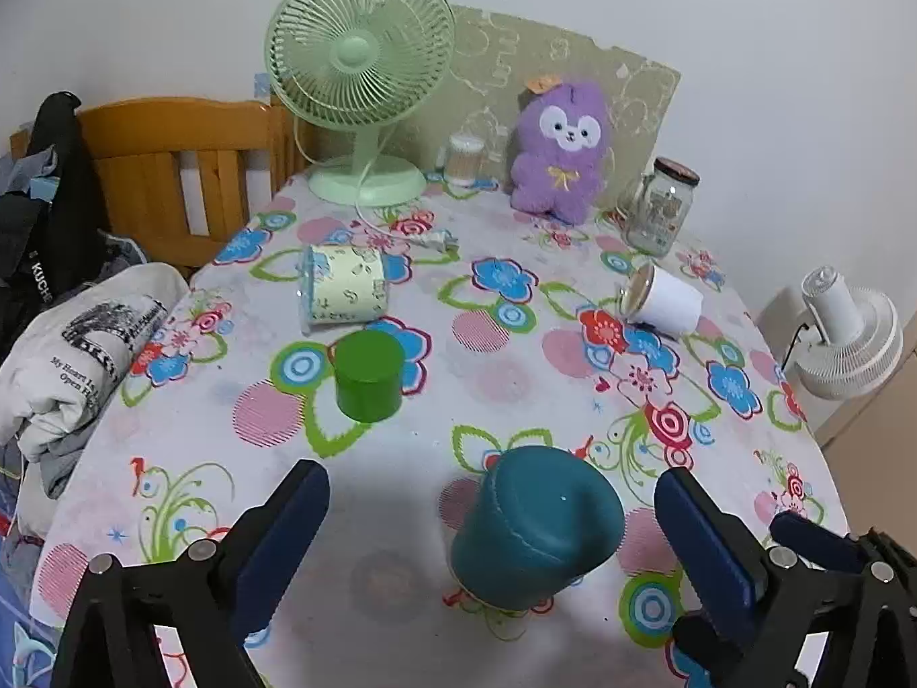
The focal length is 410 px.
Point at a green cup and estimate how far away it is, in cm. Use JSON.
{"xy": [368, 375], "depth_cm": 26.2}
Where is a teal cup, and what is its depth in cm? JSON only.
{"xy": [535, 527], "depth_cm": 14.6}
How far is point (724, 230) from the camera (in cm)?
70.5
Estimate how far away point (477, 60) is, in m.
0.521
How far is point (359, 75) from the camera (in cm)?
35.8
